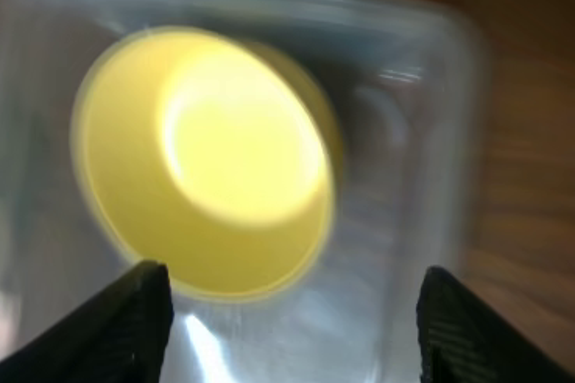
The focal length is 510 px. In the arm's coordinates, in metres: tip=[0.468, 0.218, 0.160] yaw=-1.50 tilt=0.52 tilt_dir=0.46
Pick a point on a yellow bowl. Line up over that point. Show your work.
Yellow bowl: pixel (201, 151)
Going straight down, the gripper lands at: (359, 205)
Gap right in the picture ~ -0.070 m
Gap up in the picture ~ 0.027 m
Picture right, in the arm's axes = (cos(yaw), sin(yaw)) = (cos(-1.50), sin(-1.50)) = (0.071, -0.997)
Picture up, in the arm's axes = (-sin(yaw), cos(yaw)) = (0.997, 0.071)
Move = gap right * picture right + gap up * picture up = -0.070 * (0.071, -0.997) + 0.027 * (0.997, 0.071) = (0.022, 0.072) m
Target = tip + move = (0.468, 0.218) + (0.022, 0.072) = (0.490, 0.290) m
Length of the move = sqrt(0.022**2 + 0.072**2) = 0.075 m
Already lined up (within 0.02 m)? 0.075 >= 0.02, so no
